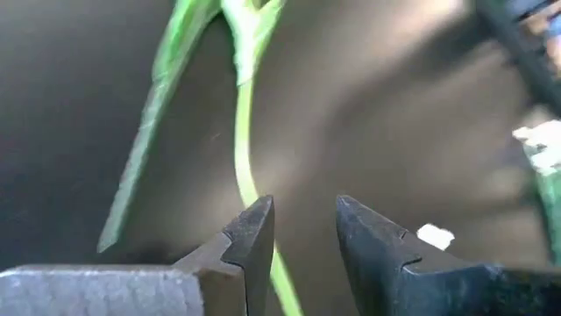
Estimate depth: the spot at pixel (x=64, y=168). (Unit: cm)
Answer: 15.1
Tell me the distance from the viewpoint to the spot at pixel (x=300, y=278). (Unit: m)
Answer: 0.193
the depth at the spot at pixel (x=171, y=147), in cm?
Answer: 17.8
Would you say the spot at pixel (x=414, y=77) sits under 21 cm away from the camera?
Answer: no
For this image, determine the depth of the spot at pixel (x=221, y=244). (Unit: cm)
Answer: 6.7
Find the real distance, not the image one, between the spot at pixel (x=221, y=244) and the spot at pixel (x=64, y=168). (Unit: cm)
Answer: 13.3
